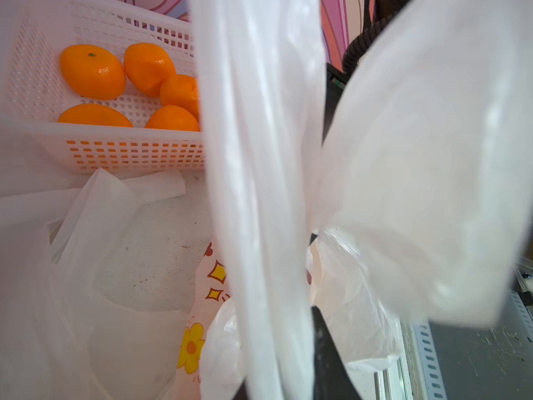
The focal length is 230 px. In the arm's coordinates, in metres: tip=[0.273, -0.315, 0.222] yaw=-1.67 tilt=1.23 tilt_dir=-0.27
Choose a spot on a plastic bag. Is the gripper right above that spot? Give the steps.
Plastic bag: pixel (58, 344)
Spot straight below the gripper: (211, 374)
Gap right in the picture ≈ -0.134 m
Gap up in the picture ≈ 0.015 m
Picture right, in the arm's axes = (cos(yaw), sin(yaw)) = (cos(-1.67), sin(-1.67)) = (-0.099, -0.995)
Picture up, in the arm's axes = (-sin(yaw), cos(yaw)) = (0.995, -0.099)
Move = gap right × picture right + gap up × picture up = -0.134 × (-0.099, -0.995) + 0.015 × (0.995, -0.099) = (0.028, 0.132) m
New position = tip + move = (0.273, -0.315) + (0.028, 0.132) = (0.301, -0.183) m
Length of the move = √(0.028² + 0.132²) = 0.135 m
Lined up (within 0.02 m)? 0.135 ≥ 0.02, so no
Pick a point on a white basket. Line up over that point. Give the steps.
White basket: pixel (29, 104)
Spot straight below the gripper: (211, 374)
Gap right in the picture ≈ -0.248 m
Gap up in the picture ≈ 0.201 m
Picture right, in the arm's axes = (cos(yaw), sin(yaw)) = (cos(-1.67), sin(-1.67)) = (-0.099, -0.995)
Picture up, in the arm's axes = (-sin(yaw), cos(yaw)) = (0.995, -0.099)
Move = gap right × picture right + gap up × picture up = -0.248 × (-0.099, -0.995) + 0.201 × (0.995, -0.099) = (0.225, 0.227) m
New position = tip + move = (0.273, -0.315) + (0.225, 0.227) = (0.498, -0.088) m
Length of the move = √(0.225² + 0.227²) = 0.320 m
Already lined up (within 0.02 m)? 0.320 ≥ 0.02, so no
